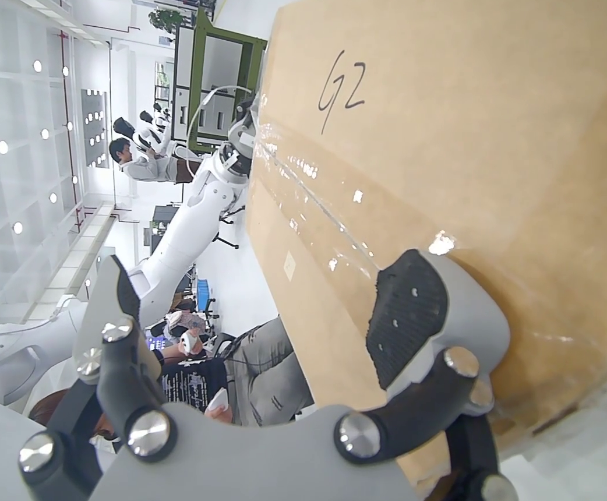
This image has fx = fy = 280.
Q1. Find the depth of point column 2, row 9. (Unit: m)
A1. 3.48 meters.

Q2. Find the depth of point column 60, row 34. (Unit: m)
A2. 4.90 meters.

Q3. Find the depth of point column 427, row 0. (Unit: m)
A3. 0.10 meters.

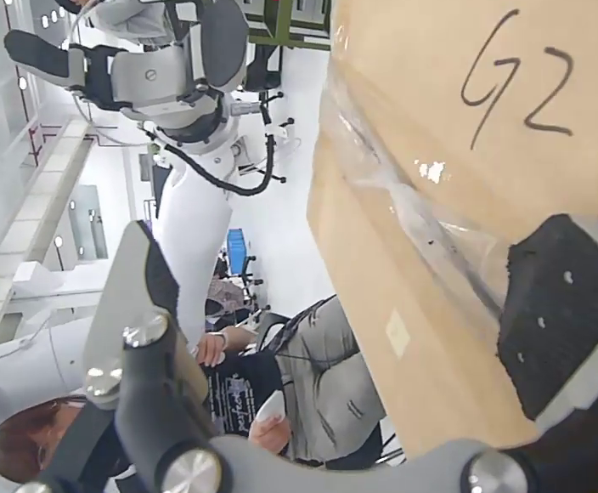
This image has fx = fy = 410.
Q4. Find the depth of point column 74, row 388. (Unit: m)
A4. 0.59 meters.

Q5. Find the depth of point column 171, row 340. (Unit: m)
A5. 0.09 meters.

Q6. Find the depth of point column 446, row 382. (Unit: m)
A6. 0.17 meters.

